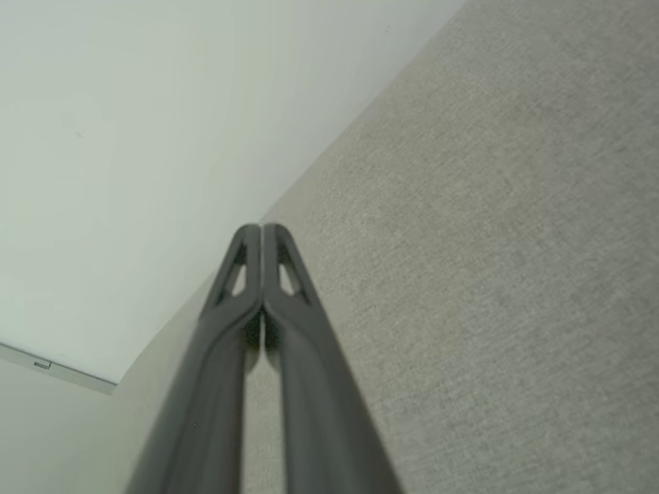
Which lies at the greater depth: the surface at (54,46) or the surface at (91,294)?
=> That would be the surface at (91,294).
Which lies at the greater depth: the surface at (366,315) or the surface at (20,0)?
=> That would be the surface at (20,0).
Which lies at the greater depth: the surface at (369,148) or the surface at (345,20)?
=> That would be the surface at (345,20).
